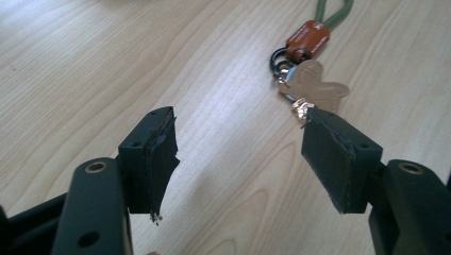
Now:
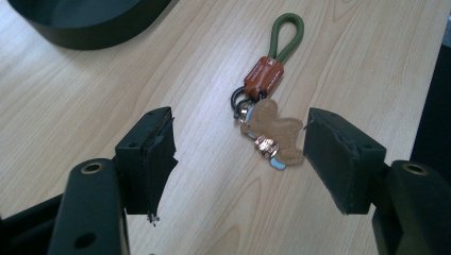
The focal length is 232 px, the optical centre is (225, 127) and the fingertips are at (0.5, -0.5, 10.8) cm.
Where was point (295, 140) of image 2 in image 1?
[337, 107]
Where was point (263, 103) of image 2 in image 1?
[307, 64]
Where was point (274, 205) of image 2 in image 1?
[308, 173]
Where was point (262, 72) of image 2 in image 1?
[308, 35]
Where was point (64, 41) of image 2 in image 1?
out of view
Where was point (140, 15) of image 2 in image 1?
out of view
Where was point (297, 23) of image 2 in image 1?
out of view
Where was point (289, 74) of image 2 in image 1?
[334, 44]
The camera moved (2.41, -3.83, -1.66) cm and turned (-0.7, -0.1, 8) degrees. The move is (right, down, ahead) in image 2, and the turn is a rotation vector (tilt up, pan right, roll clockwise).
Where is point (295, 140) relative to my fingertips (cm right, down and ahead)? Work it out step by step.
In image 1: (337, 107)
Lens distortion: small
Without the rotation = (337, 107) rotated by (0.7, 0.1, -8) degrees = (334, 89)
Parallax in y = 89 − 140 = -51 px
Pixels from centre = 89 − 127 = -38 px
Depth = (focal length × move down − pixels from centre × move ahead) / parallax = (232 × (-3.83) − (-38) × (-1.66)) / (-51) = (-888.56 − 63.08) / (-51) = -951.64 / (-51) = 18.7 cm
Right of the camera = (x − centre x) × depth / focal length = (295 − 225) × 18.7 / 232 = 5.6 cm
Down from the camera = (y − centre y) × depth / focal length = (140 − 127) × 18.7 / 232 = 1.0 cm
From the fingertips = (right, down, depth) − fingertips = (5.6, 1.0, 18.7) − (0.5, -0.5, 10.8) = (5.1, 1.5, 7.9) cm
Between the fingers? no
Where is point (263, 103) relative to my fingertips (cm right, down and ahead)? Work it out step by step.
In image 1: (307, 64)
Lens distortion: small
Without the rotation = (307, 64) rotated by (0.7, 0.1, -8) degrees = (298, 50)
Parallax in y = 50 − 103 = -53 px
Pixels from centre = 50 − 127 = -77 px
Depth = (focal length × move down − pixels from centre × move ahead) / parallax = (232 × (-3.83) − (-77) × (-1.66)) / (-53) = (-888.56 − 127.82) / (-53) = -1016.38 / (-53) = 19.2 cm
Right of the camera = (x − centre x) × depth / focal length = (263 − 225) × 19.2 / 232 = 3.1 cm
Down from the camera = (y − centre y) × depth / focal length = (103 − 127) × 19.2 / 232 = -2.0 cm
From the fingertips = (right, down, depth) − fingertips = (3.1, -2.0, 19.2) − (0.5, -0.5, 10.8) = (2.6, -1.5, 8.4) cm
Between the fingers? no
